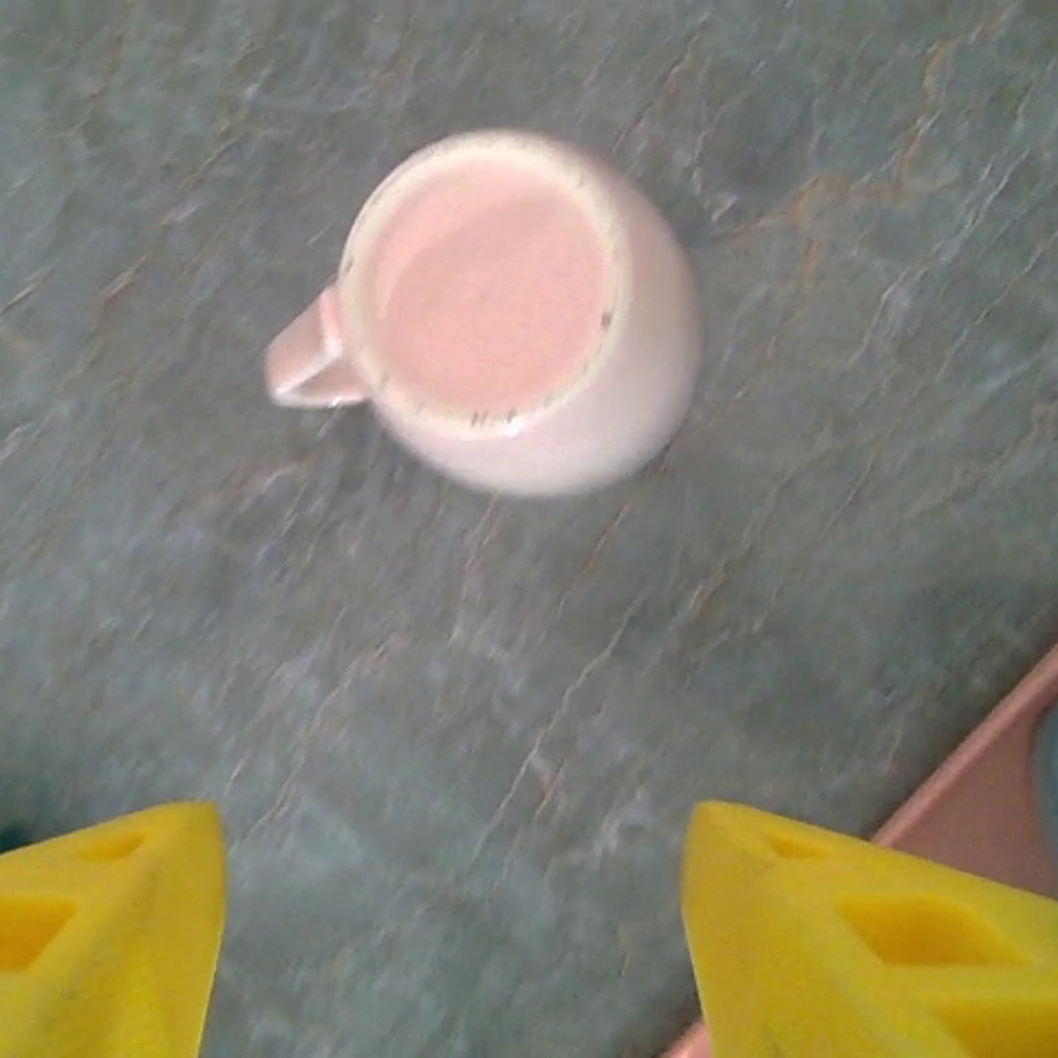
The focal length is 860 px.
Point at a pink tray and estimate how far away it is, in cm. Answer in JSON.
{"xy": [968, 816], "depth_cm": 22.7}
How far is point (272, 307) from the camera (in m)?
0.273
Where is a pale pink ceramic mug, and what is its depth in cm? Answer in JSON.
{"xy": [510, 309], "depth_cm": 15.1}
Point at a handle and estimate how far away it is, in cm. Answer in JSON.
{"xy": [314, 351], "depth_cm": 18.7}
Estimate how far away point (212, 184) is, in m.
0.277
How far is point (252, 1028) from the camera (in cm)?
28.8
